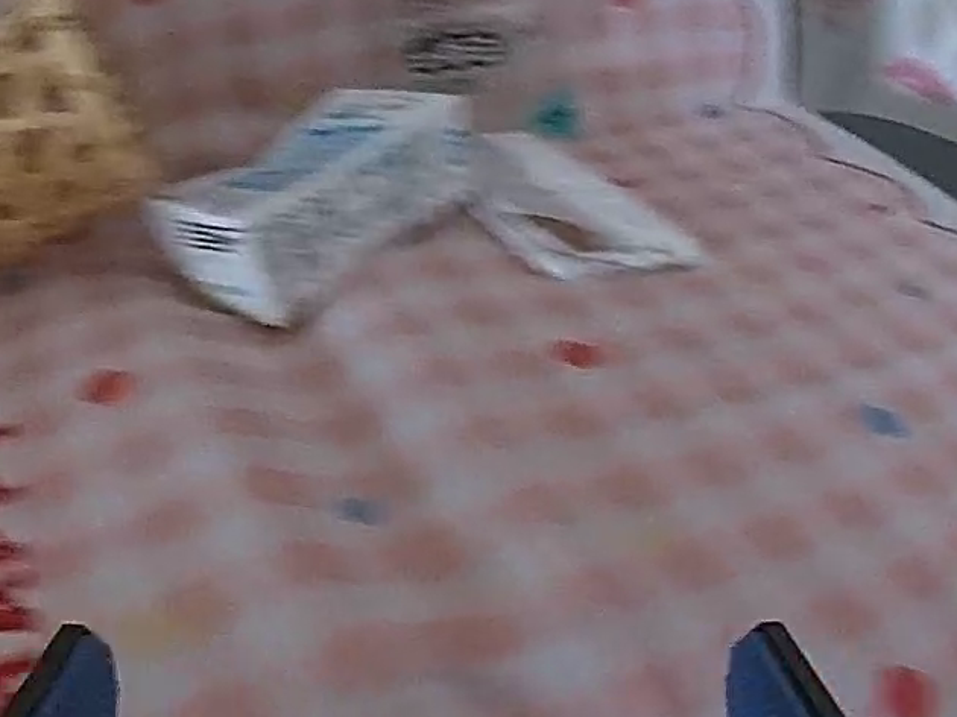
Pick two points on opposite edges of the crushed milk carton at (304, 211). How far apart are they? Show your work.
True span ≈ 11.9 cm
Opposite edges: (189, 281), (467, 115)
Span in the image = sqrt((467 - 189)^2 + (281 - 115)^2) = 324 px
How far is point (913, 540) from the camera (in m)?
0.238
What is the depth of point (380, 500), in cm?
24.3
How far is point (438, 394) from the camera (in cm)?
27.0
